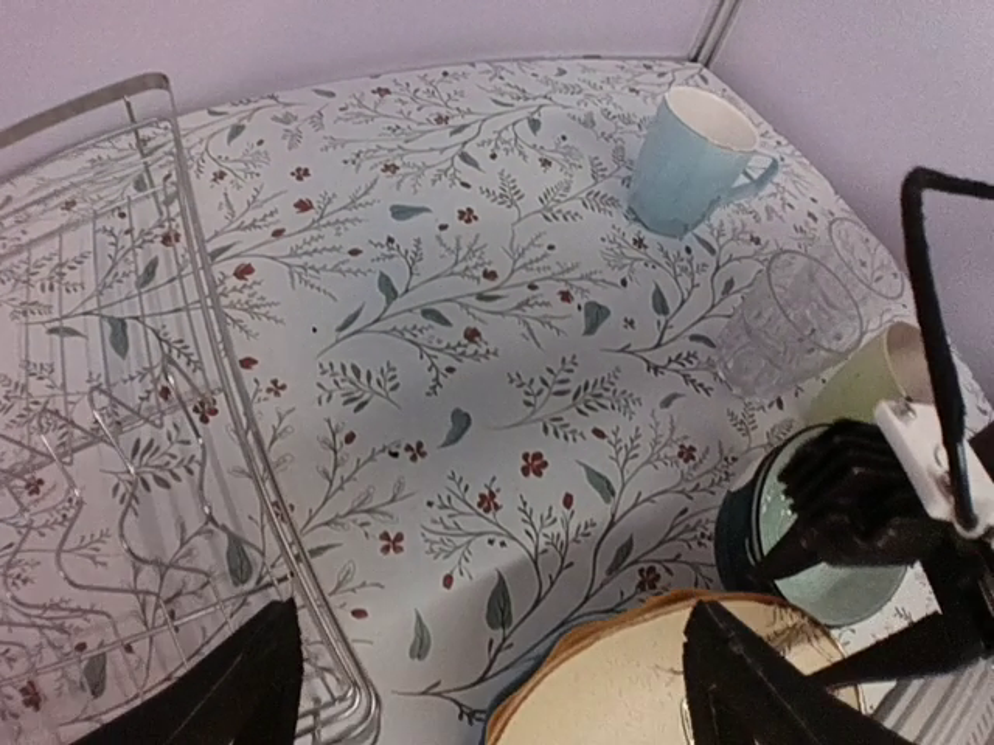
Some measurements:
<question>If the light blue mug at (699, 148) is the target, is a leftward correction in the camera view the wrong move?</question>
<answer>yes</answer>
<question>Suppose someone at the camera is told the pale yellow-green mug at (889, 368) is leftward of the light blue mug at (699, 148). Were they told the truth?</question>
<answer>no</answer>
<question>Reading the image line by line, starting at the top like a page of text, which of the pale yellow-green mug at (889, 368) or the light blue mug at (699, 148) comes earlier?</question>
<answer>the light blue mug</answer>
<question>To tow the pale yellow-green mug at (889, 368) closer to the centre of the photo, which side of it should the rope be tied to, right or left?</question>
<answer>left</answer>
